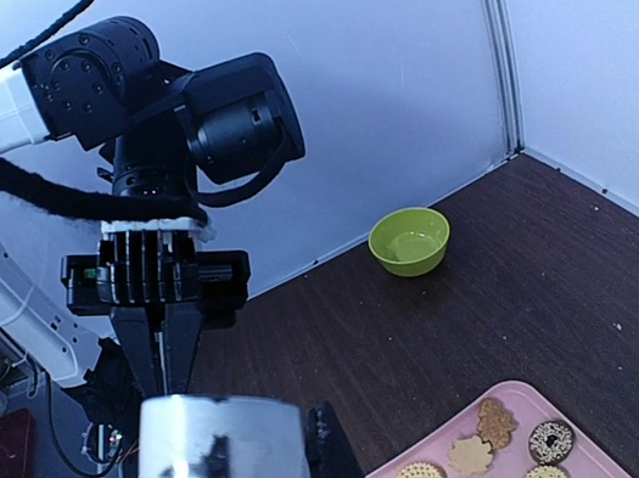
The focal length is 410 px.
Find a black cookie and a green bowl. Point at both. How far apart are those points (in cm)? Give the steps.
Black cookie: at (550, 442), depth ~ 28.2 cm
Green bowl: at (408, 241), depth ~ 58.9 cm
Gap across the image ~ 17.4 cm
Depth gap = 58.9 - 28.2 = 30.7 cm
Straight-line distance = sqrt(gap across the image**2 + depth gap**2) = sqrt(17.4**2 + 30.7**2) = 35.3 cm
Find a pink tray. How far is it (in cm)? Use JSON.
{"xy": [594, 472], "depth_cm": 24.6}
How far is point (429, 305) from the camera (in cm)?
49.7
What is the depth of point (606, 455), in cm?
25.4
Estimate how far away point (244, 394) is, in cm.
48.3
